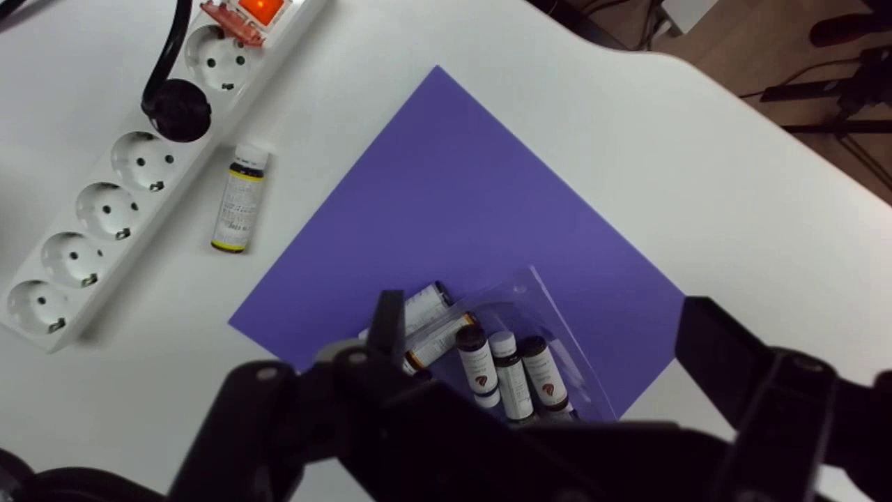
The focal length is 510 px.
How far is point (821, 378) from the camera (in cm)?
11.0
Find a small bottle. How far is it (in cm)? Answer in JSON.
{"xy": [242, 192], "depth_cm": 36.6}
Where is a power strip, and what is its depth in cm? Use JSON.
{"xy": [116, 210], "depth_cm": 36.1}
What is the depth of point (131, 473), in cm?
43.5
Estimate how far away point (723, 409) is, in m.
0.135
